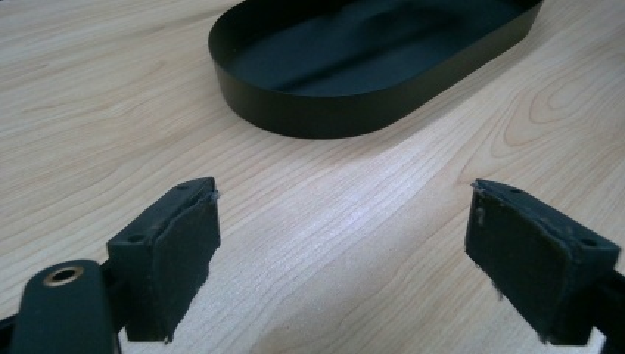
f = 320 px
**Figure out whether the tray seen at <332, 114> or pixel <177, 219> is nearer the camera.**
pixel <177, 219>

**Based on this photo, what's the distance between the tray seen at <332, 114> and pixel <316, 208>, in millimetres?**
~54 millimetres

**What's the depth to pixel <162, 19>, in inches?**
~12.0 inches

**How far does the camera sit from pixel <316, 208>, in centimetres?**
~16.0 centimetres

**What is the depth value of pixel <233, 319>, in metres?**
~0.127 metres

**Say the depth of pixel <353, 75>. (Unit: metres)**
~0.230 metres

